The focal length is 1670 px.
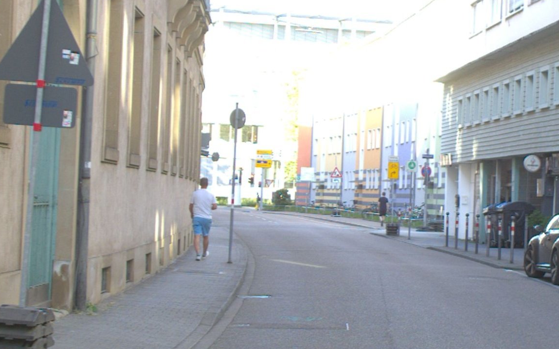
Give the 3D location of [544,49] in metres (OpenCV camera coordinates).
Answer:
(8.18, -3.82, 51.50)

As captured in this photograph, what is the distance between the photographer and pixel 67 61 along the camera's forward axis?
13590mm

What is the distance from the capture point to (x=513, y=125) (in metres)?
56.2

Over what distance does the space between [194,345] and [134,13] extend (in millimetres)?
6586

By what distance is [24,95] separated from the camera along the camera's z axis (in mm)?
13639

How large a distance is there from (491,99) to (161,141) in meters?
36.3

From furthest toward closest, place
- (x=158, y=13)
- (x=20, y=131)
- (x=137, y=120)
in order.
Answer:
(x=158, y=13), (x=137, y=120), (x=20, y=131)

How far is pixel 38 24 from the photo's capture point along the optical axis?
628 inches

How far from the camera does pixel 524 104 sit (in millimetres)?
54885

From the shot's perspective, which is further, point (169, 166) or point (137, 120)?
point (169, 166)

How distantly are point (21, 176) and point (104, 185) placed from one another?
3.81 metres

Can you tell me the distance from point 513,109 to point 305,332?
38.5 m

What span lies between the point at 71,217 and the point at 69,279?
70 cm

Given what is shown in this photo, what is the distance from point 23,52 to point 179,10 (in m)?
12.4

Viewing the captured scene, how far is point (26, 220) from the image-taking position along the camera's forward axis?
1576cm

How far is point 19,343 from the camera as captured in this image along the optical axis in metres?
13.3

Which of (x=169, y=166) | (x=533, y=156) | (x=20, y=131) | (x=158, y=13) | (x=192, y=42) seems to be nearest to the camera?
(x=20, y=131)

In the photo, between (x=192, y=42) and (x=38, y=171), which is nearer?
(x=38, y=171)

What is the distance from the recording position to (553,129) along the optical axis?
49.8m

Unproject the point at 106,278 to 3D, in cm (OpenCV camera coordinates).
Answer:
(-204, 121, 1957)

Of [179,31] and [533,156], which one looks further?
[533,156]

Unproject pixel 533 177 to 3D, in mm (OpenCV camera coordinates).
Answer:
(8272, 102, 54199)

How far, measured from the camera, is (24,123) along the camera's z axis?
1360cm
